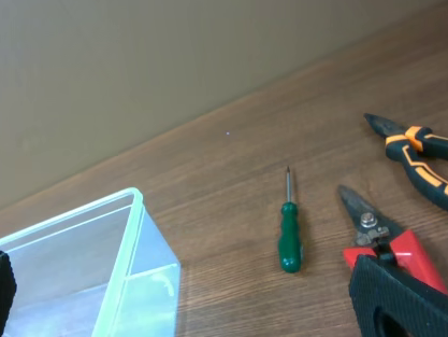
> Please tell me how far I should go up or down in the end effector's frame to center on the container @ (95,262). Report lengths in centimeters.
Shift 20 cm down.
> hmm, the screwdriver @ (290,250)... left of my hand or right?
Right.
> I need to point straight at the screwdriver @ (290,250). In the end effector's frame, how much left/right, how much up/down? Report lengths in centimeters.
Move 9 cm right and 13 cm down.
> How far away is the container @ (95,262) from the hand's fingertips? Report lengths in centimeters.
Approximately 31 cm.
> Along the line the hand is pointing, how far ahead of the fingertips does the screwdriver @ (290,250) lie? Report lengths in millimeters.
About 150 mm, forward only.
